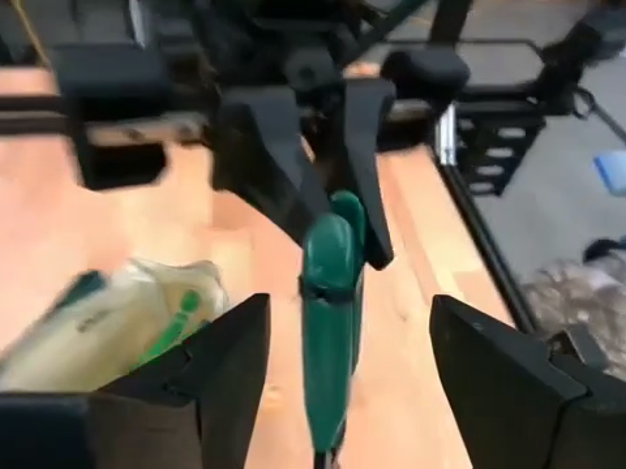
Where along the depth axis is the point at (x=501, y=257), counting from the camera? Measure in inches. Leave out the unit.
20.9

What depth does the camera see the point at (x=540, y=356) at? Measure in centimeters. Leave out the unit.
7.1

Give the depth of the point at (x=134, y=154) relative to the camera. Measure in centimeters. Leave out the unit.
17.3

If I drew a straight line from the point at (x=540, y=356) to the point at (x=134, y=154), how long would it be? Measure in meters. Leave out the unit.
0.160

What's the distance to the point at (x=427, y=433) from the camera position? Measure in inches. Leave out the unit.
15.4

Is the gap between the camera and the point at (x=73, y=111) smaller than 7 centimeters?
no

